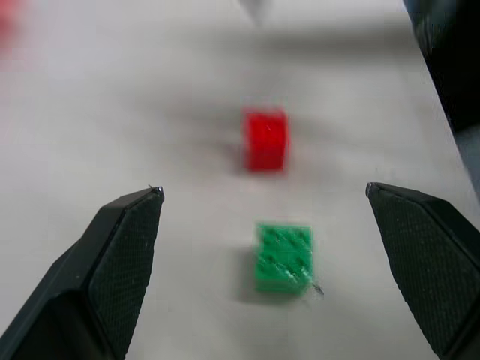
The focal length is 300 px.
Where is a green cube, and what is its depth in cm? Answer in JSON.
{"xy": [283, 270], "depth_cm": 16.8}
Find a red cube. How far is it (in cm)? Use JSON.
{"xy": [267, 127], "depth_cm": 22.8}
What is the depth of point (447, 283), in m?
0.065
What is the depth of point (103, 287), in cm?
6.0
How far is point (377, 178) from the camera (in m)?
0.239
